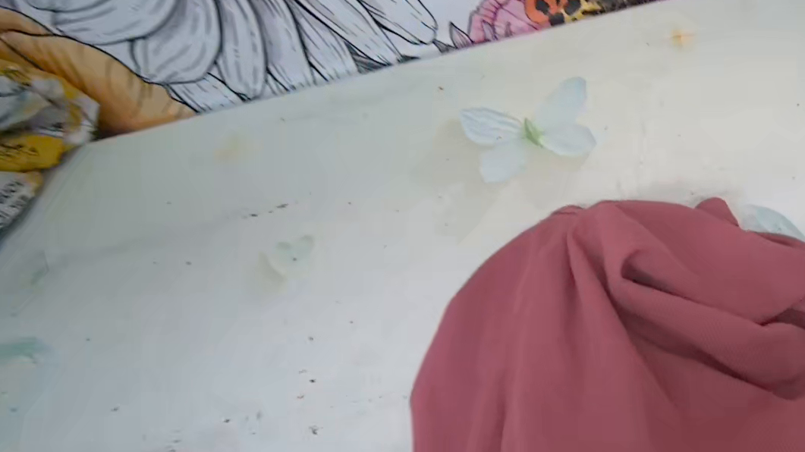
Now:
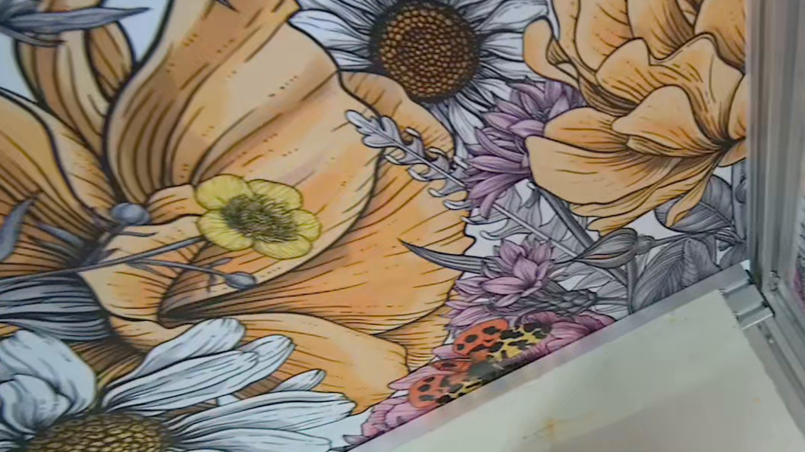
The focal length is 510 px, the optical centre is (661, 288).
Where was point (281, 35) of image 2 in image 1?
out of view
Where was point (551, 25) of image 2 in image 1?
out of view
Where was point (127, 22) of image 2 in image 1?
out of view
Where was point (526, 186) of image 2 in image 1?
out of view
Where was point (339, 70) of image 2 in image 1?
out of view
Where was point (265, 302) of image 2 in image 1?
out of view
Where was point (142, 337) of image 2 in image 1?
out of view
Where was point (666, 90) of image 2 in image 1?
out of view
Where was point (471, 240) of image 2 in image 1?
out of view
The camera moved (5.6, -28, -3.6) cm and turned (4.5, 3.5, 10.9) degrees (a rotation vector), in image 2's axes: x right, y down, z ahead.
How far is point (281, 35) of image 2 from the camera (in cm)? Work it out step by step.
Same point in image 1: out of view, so can't triangulate
Estimated depth ≈ 24.7 cm
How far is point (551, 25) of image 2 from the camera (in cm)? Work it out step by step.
Same point in image 1: out of view, so can't triangulate
Estimated depth ≈ 29.5 cm
